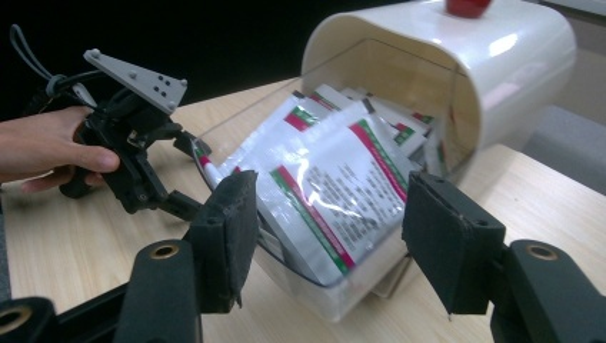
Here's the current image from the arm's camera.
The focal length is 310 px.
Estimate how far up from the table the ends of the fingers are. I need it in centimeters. The fingertips are 17.7 cm off the table.
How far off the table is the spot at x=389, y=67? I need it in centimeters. Relative to the table, the height of the spot at x=389, y=67 is 16.2 cm.
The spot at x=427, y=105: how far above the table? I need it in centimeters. Relative to the table, the height of the spot at x=427, y=105 is 15.0 cm.
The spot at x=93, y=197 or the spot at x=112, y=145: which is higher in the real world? The one that's higher is the spot at x=112, y=145.
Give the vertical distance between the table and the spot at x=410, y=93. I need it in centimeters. The spot at x=410, y=93 is 15.1 cm above the table.
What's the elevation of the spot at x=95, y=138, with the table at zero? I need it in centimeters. The spot at x=95, y=138 is 8.2 cm above the table.
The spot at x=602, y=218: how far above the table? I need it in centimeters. The spot at x=602, y=218 is 0.0 cm above the table.
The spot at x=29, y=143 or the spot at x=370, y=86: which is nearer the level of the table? The one that's lower is the spot at x=29, y=143.
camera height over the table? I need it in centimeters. The lens's height over the table is 25.6 cm.
